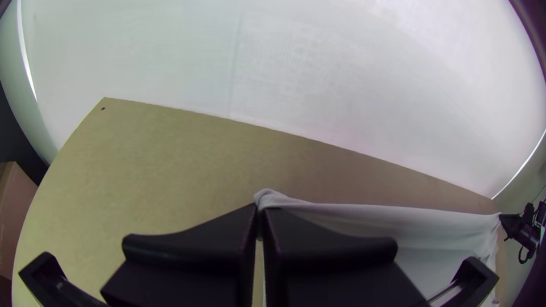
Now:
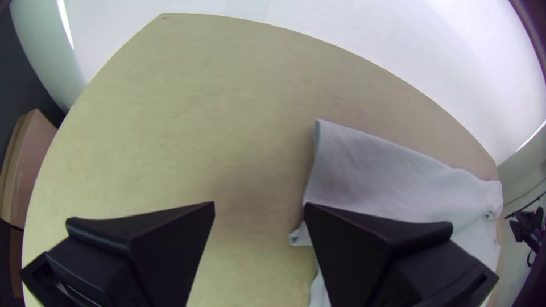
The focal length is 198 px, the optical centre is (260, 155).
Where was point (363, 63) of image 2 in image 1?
[354, 161]
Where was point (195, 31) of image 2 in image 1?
[129, 140]
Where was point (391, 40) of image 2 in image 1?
[391, 120]
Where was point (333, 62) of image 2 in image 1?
[310, 179]
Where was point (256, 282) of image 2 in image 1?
out of view
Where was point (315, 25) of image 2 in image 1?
[289, 113]
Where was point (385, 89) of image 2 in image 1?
[381, 199]
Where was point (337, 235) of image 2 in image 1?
on the gripper
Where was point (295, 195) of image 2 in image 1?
out of view
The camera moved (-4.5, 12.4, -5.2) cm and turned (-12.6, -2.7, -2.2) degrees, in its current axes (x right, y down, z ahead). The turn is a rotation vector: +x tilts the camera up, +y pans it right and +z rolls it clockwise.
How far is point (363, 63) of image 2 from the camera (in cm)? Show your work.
In image 1: (354, 161)
Lens distortion: too large to triangulate
Estimated depth ~ 28.4 cm
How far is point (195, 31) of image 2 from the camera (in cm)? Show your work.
In image 1: (129, 140)
Lens distortion: too large to triangulate
Estimated depth ~ 24.4 cm
